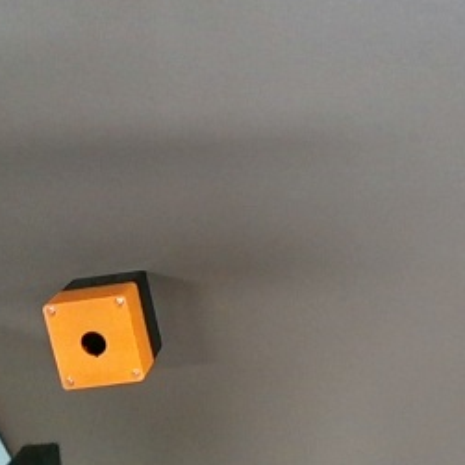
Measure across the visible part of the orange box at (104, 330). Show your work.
Physical span: about 8.8 cm
Endpoints: (51, 338), (155, 324)
Apparent span = sqrt((155 - 51)^2 + (338 - 324)^2) = 105 px
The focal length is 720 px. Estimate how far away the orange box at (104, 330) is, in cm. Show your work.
Depth = focal length * physical span / apparent span = 720 * 8.8 / 105 = 60.3 cm
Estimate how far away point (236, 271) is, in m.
0.642
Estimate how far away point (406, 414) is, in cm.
66.7
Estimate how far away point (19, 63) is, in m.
0.608
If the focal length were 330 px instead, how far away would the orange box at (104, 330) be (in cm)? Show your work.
Depth = focal length * physical span / apparent span = 330 * 8.8 / 105 = 27.7 cm
